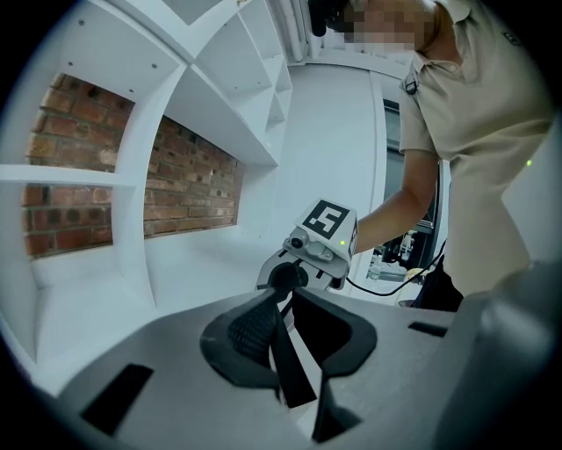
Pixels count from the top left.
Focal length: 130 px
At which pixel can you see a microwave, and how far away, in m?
The camera can't see the microwave from here.
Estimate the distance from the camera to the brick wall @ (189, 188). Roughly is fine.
0.56 m
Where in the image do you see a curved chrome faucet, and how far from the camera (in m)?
This image doesn't seem to have a curved chrome faucet in it.
